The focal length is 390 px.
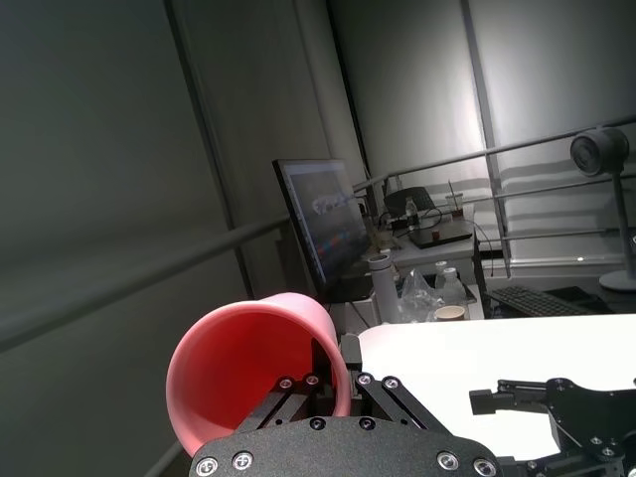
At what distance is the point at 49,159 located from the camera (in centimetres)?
79.4

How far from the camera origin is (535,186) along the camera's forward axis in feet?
9.096

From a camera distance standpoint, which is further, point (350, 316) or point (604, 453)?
point (350, 316)

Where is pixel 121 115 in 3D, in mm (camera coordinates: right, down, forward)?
(-490, -310, 981)

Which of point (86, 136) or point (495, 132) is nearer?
point (86, 136)

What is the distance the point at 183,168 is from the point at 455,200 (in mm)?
1547

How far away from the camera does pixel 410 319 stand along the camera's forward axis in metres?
1.079

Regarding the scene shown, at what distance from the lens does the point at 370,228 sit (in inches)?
72.68

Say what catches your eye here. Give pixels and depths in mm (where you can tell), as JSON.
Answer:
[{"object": "keyboard", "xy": [527, 296], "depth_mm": 1188}, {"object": "fan", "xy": [600, 154], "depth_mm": 2145}, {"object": "cup", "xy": [239, 368]}, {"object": "monitor", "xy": [323, 228], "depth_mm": 1128}]

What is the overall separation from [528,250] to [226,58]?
252.9 cm

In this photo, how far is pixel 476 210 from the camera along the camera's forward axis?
9.861ft

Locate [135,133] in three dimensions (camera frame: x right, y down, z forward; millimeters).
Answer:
(-470, -274, 1016)

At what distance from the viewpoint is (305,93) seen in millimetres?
2271

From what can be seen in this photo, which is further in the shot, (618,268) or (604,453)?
(618,268)

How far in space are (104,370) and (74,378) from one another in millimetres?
68

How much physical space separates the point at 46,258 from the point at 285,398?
0.802 m

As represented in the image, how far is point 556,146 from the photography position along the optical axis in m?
2.641

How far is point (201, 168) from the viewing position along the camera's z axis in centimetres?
124.4
